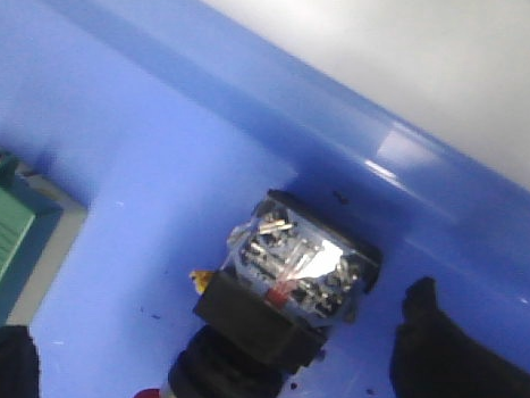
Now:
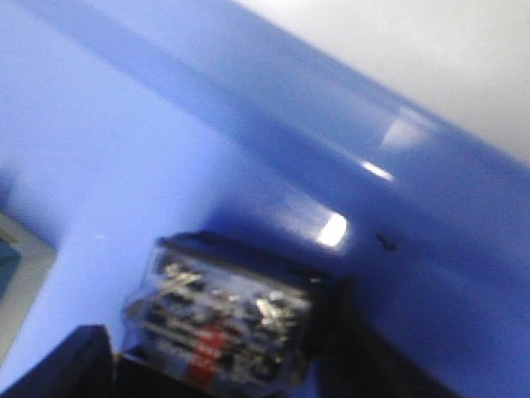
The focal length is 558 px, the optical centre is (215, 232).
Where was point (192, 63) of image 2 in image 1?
[197, 61]
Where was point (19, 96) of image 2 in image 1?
[59, 86]
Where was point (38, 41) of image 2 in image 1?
[75, 43]
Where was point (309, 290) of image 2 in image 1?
moved
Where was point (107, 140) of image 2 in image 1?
[129, 121]
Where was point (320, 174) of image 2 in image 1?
[295, 147]
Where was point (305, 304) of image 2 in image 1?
moved
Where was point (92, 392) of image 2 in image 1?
on the gripper
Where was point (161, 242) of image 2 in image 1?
moved
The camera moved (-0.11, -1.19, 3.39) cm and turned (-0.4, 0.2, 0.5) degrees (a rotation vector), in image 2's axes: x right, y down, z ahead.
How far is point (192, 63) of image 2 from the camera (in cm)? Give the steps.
In image 1: (197, 61)
Lens distortion: small
With the camera's turn undone = (197, 61) rotated by (0.4, -0.2, -0.5) degrees = (193, 57)
Disparity in y = 57 − 63 = -6 px, too small to triangulate
Depth ≈ 12.1 cm
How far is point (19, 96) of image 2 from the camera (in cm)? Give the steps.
In image 1: (59, 86)
Lens distortion: small
With the camera's turn undone = (59, 86) rotated by (0.4, -0.2, -0.5) degrees = (55, 83)
Disparity in x = 55 − 19 = 36 px
Pixels from centre = 55 − 215 = -160 px
Depth = (focal length × move right − pixels from centre × move ahead) / disparity = (558 × (-0.11) − (-160) × 3.39) / 36 = (-61.38 − (-542.4)) / 36 = 481.02 / 36 = 13.4 cm
